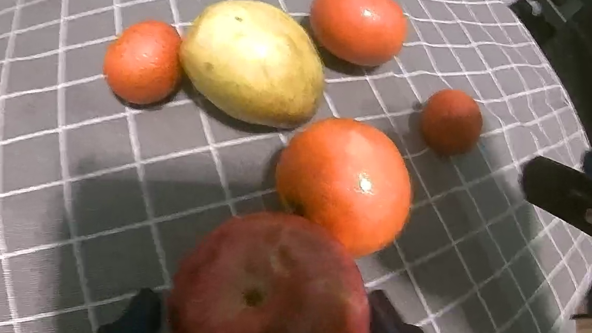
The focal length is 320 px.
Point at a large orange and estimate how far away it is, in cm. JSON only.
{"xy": [344, 184], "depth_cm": 11.4}
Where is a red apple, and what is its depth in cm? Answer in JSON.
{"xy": [268, 308], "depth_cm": 8.7}
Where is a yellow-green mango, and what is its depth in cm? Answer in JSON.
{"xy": [251, 63], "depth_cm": 12.5}
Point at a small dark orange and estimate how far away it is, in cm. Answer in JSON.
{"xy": [450, 122], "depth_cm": 16.9}
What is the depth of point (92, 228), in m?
0.14
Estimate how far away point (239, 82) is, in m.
0.13
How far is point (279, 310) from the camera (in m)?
0.09
